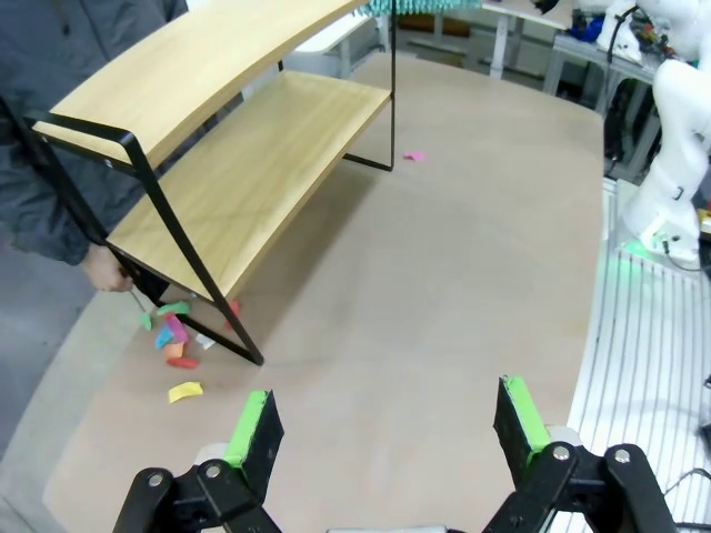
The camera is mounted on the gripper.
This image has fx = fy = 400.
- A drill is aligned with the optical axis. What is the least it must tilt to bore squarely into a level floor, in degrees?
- 35 degrees
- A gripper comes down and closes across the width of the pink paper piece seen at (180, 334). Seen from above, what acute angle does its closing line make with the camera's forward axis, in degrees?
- 54 degrees
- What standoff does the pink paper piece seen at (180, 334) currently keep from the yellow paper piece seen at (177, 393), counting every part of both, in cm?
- 6cm
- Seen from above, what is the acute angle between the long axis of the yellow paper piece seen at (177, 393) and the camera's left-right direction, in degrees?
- 19 degrees
